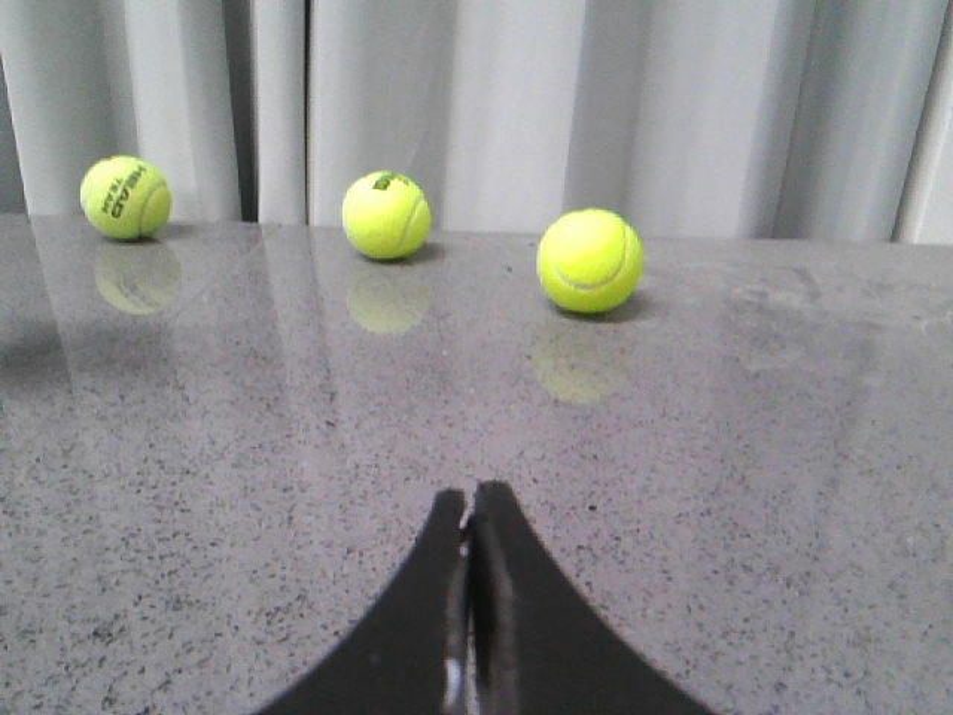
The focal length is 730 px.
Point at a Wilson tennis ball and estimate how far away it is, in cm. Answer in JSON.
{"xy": [590, 252], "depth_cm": 44.6}
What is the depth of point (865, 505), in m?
0.289
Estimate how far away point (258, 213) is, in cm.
69.0
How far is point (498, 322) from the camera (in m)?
0.461
